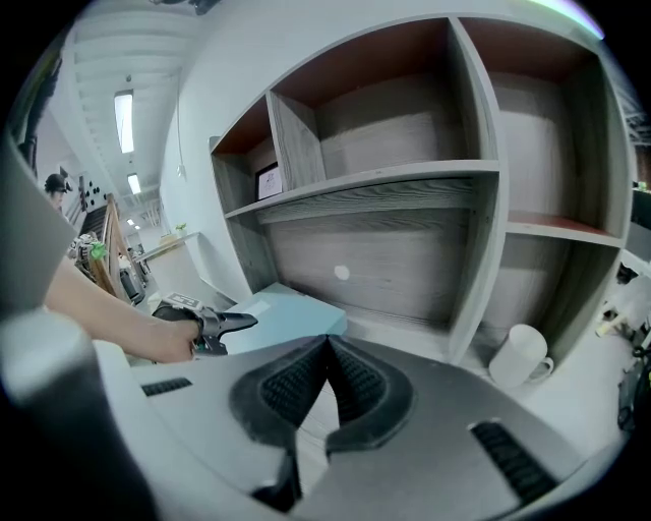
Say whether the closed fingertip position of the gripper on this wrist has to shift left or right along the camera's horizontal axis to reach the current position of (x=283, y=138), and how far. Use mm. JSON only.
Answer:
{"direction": "left", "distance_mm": 74}

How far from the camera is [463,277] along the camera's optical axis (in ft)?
0.845

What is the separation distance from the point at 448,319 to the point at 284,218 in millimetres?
539

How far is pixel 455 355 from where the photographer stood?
0.214 meters

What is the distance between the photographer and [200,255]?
4.523ft

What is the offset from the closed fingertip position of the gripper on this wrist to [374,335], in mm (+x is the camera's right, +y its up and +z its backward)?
(128, -139, -251)

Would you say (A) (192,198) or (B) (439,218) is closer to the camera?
(B) (439,218)

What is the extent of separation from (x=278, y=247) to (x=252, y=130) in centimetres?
38.4

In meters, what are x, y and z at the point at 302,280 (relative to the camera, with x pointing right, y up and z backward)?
(-0.090, -0.077, -0.557)

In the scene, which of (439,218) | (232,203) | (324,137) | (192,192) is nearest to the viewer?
(439,218)

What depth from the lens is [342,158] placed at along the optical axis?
309 millimetres

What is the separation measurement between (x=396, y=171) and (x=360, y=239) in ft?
0.711

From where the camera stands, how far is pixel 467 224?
228 mm

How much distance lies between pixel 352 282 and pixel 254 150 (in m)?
0.541

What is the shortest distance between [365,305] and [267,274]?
39.5cm

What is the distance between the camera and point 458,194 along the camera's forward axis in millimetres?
210

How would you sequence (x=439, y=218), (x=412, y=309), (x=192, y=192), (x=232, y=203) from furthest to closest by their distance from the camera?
(x=192, y=192)
(x=232, y=203)
(x=412, y=309)
(x=439, y=218)

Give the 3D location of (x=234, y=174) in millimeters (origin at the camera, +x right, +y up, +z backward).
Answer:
(-316, 290, -438)

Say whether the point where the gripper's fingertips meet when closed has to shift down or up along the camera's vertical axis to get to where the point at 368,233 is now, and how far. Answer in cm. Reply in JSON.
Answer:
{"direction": "up", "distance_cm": 11.4}

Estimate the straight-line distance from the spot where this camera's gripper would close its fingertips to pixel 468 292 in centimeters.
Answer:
28.4

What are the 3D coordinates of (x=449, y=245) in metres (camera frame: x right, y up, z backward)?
(0.247, 0.028, -0.263)

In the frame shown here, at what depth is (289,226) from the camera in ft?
1.565

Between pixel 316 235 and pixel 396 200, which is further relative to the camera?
pixel 316 235

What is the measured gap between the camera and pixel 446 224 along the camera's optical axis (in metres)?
0.252

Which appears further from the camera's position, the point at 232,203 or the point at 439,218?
the point at 232,203

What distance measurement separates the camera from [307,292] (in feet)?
1.878

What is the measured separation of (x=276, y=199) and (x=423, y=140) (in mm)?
303
